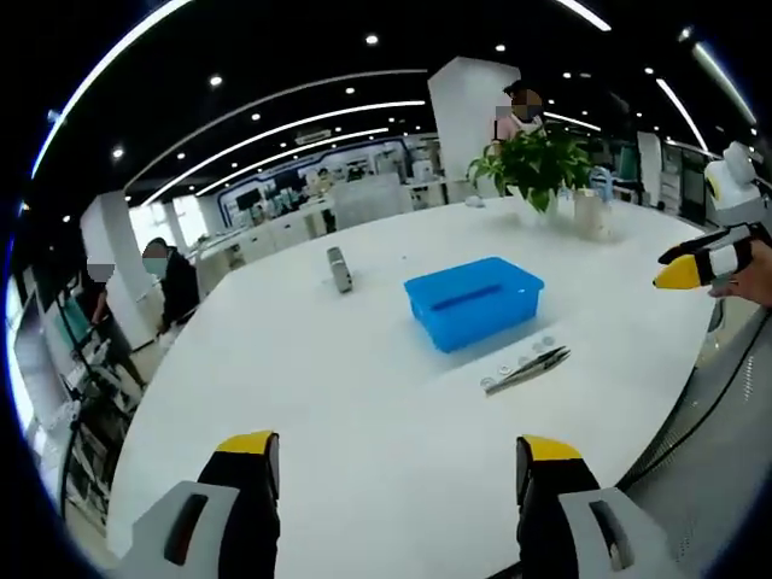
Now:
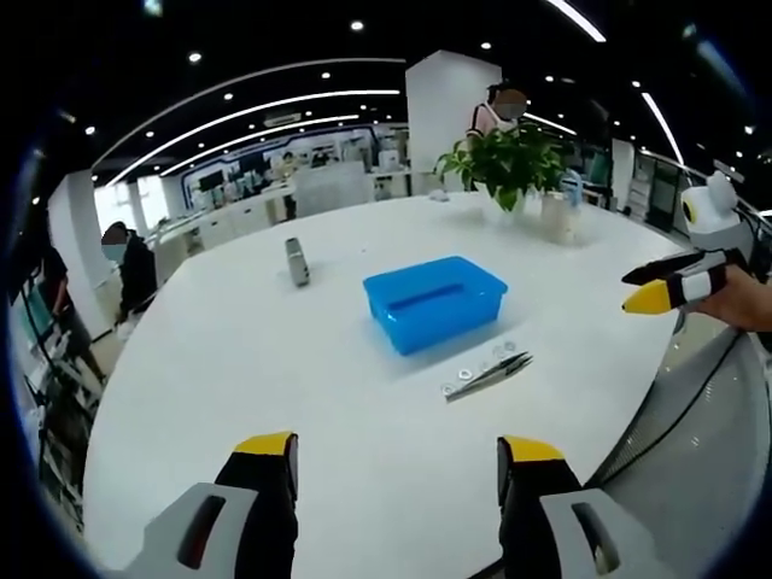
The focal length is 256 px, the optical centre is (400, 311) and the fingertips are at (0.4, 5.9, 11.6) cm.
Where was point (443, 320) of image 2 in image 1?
[482, 316]
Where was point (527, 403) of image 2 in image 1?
[565, 396]
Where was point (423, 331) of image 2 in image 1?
[464, 329]
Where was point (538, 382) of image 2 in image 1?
[576, 375]
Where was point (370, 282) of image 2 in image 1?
[411, 284]
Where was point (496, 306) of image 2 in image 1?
[534, 303]
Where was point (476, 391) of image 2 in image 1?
[515, 384]
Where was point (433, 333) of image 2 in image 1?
[473, 330]
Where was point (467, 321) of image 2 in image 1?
[506, 318]
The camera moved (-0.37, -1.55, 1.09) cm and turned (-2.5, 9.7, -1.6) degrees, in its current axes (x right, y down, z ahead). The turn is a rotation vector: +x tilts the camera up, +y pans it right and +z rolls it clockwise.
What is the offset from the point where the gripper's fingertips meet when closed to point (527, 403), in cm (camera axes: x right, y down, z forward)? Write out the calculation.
Same point in image 1: (565, 396)
Lens distortion: too large to triangulate
Estimated depth ≈ 23.6 cm
Right of the camera ≈ 13.5 cm
Down from the camera ≈ 9.7 cm
Offset = (right, down, depth) - fingertips = (13.5, 9.7, 23.6) - (0.4, 5.9, 11.6) = (13.1, 3.8, 12.0) cm
If I closed now, would that point be between the fingertips? no
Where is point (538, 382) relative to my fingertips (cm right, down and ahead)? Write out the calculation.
Same point in image 1: (576, 375)
Lens distortion: too large to triangulate
Estimated depth ≈ 25.5 cm
Right of the camera ≈ 15.8 cm
Down from the camera ≈ 8.1 cm
Offset = (right, down, depth) - fingertips = (15.8, 8.1, 25.5) - (0.4, 5.9, 11.6) = (15.4, 2.2, 13.9) cm
If I closed now, would that point be between the fingertips? no
